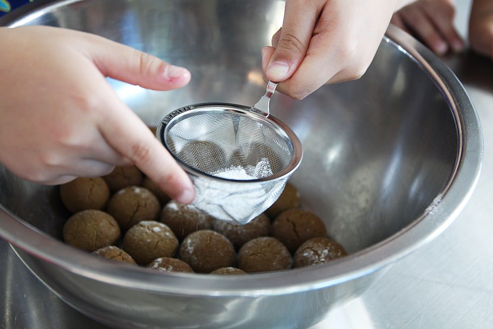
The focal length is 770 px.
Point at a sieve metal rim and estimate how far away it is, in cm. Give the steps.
Position in the image: (240, 111)
Edges: (159, 121), (301, 152)
Size in pixels = √((301 − 159)² + (152 − 121)²) = 145 px
True size ≈ 7.4 cm
Depth = focal length × true size ÷ size in pixels = 770 × 7.4 ÷ 145 = 39.3 cm
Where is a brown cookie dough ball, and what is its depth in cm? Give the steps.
Position in the image: (243, 230)
Edges: (214, 230), (270, 227)
Size in pixels = √((270 − 214)² + (230 − 227)²) = 56 px
True size ≈ 3.1 cm
Depth = focal length × true size ÷ size in pixels = 770 × 3.1 ÷ 56 = 42.6 cm
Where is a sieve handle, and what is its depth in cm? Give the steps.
Position in the image: (264, 100)
Edges: (259, 114), (273, 82)
Size in pixels = √((273 − 259)² + (114 − 82)²) = 35 px
True size ≈ 1.8 cm
Depth = focal length × true size ÷ size in pixels = 770 × 1.8 ÷ 35 = 39.6 cm
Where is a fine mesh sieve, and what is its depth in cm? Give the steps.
Position in the image: (232, 156)
Edges: (163, 118), (285, 184)
Size in pixels = √((285 − 163)² + (184 − 118)²) = 139 px
True size ≈ 7.1 cm
Depth = focal length × true size ÷ size in pixels = 770 × 7.1 ÷ 139 = 39.3 cm
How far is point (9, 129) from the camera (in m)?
0.312
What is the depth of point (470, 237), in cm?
41.5
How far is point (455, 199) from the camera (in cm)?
32.7
